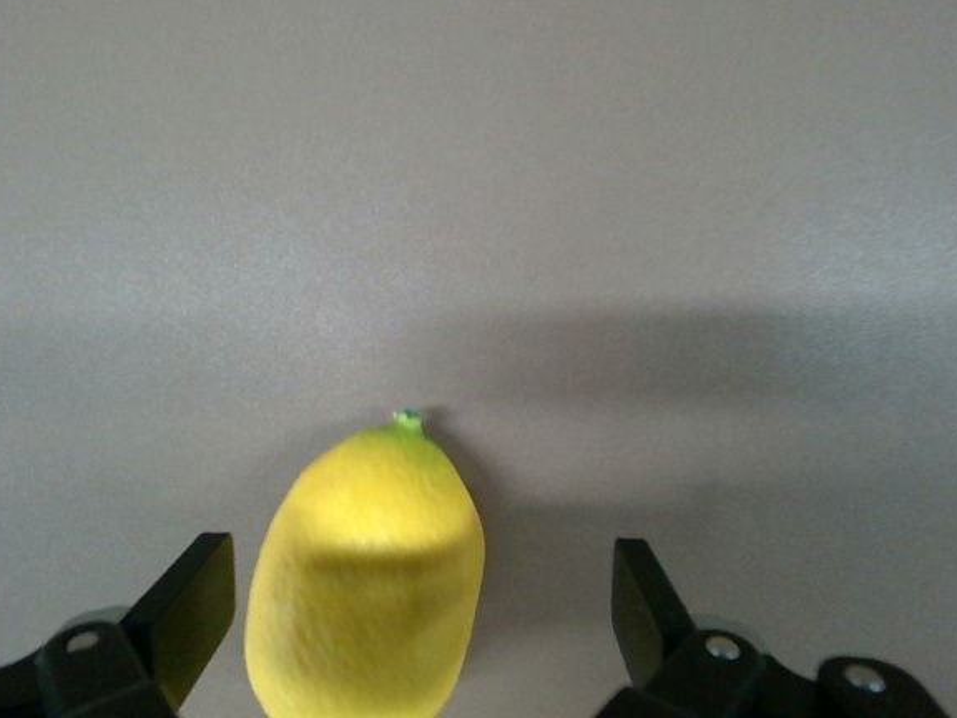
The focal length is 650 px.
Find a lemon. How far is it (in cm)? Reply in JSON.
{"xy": [366, 585], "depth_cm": 15.9}
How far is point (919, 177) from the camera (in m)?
0.204
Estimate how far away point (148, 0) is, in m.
0.216
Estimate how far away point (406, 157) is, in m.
0.212
